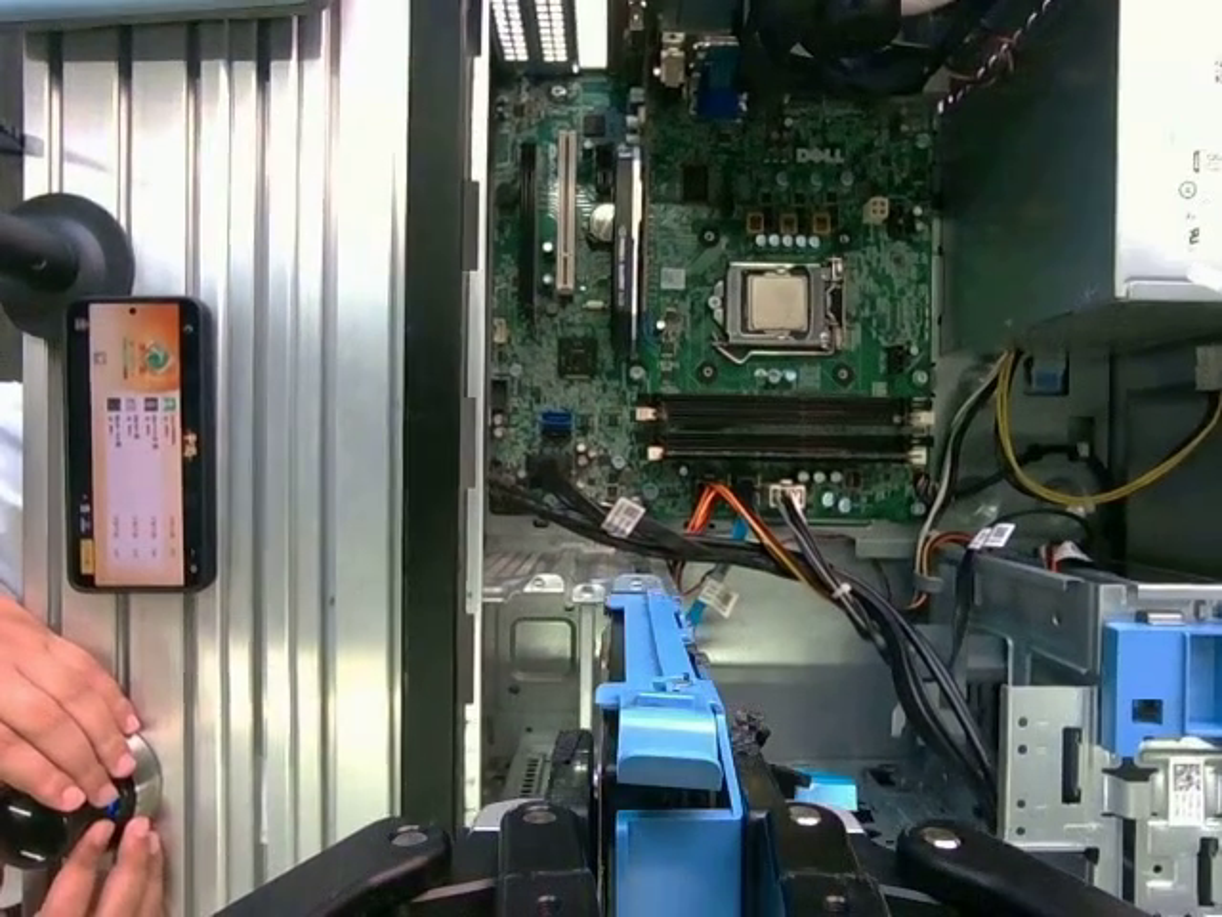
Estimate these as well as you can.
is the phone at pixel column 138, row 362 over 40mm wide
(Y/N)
Y

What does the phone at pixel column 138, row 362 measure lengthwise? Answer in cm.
I make the phone at pixel column 138, row 362 about 16.5cm.

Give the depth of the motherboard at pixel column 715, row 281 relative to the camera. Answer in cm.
Roughly 41.7cm from the viewpoint.

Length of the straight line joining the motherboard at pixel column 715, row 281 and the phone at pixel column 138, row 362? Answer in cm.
Somewhere around 32.6cm.

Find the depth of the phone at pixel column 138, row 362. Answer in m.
Roughly 0.420m.

